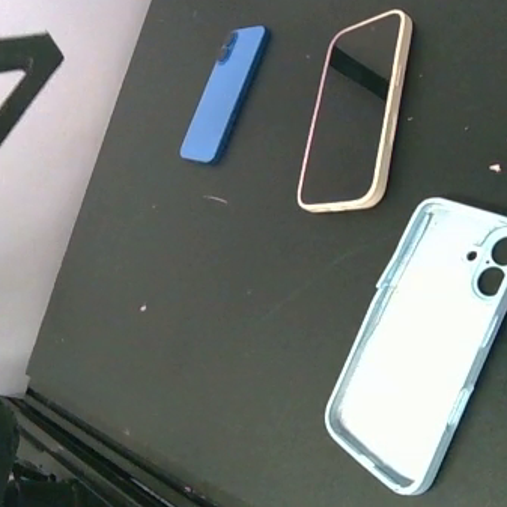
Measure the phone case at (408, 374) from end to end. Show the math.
True size ≈ 15.4 cm
Opposite edges: (367, 470), (480, 209)
Size in the image = sqrt((480 - 367)^2 + (470 - 209)^2) = 284 px
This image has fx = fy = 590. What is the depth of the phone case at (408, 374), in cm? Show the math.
Depth = focal length * true size / size in the image = 590 * 15.4 / 284 = 32.0 cm
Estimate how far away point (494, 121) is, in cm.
34.3
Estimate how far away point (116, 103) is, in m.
0.824
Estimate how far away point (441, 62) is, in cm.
39.0
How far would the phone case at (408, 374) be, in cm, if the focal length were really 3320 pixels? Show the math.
Depth = focal length * true size / size in the image = 3320 * 15.4 / 284 = 180.0 cm
